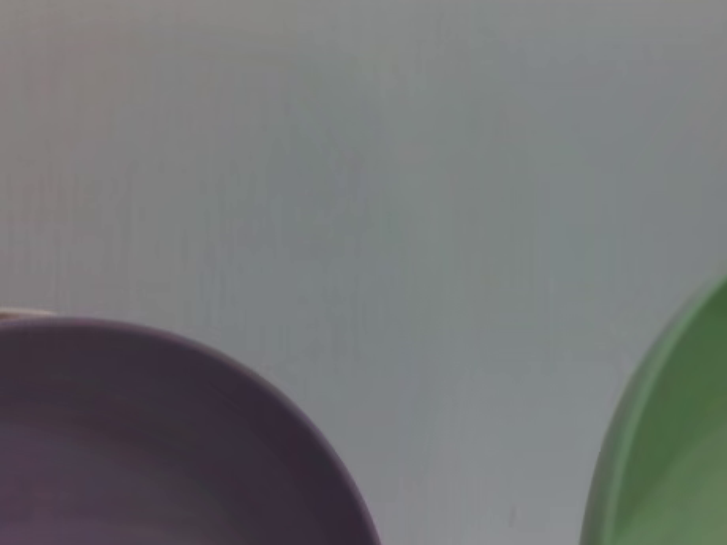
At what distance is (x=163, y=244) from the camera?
18.16 inches

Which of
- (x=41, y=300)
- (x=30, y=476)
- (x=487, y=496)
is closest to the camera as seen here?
(x=30, y=476)

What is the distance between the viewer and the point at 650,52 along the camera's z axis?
626 mm

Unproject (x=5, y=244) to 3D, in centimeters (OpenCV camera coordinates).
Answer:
(-15.5, -1.2, 42.4)

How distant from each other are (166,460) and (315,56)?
0.293 m

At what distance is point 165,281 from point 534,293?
235mm

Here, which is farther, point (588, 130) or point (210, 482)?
point (588, 130)

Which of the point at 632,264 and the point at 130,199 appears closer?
the point at 130,199

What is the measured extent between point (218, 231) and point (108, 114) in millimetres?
76

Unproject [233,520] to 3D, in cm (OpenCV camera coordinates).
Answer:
(-3.5, 6.7, 26.3)

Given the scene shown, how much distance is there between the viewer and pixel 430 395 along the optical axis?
0.550 m

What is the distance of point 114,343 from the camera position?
0.234 m

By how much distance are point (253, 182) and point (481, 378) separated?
18.6 cm

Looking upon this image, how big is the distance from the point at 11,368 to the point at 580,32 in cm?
46.1

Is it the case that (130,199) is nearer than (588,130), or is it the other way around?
(130,199)

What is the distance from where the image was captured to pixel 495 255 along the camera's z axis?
0.569 m

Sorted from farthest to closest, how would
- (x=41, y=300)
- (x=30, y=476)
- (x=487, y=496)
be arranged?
(x=487, y=496) > (x=41, y=300) > (x=30, y=476)

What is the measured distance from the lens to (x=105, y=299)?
0.449 metres

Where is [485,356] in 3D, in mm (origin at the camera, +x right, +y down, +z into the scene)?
(73, 50, 570)

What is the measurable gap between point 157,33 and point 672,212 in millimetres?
368

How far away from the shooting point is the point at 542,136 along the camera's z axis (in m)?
0.582

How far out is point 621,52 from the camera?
612 millimetres

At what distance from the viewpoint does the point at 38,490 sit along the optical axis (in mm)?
237
